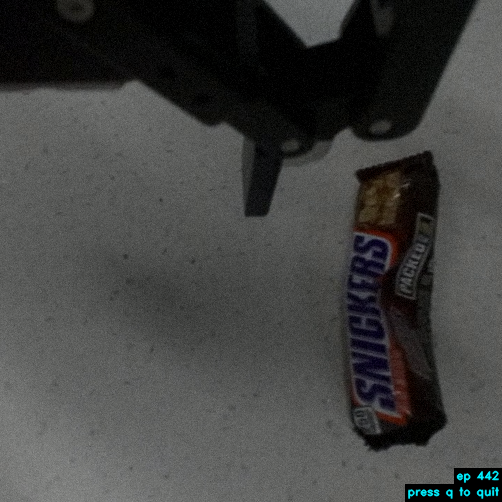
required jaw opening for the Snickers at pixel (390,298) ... 3.9 cm
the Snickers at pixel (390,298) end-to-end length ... 12.0 cm
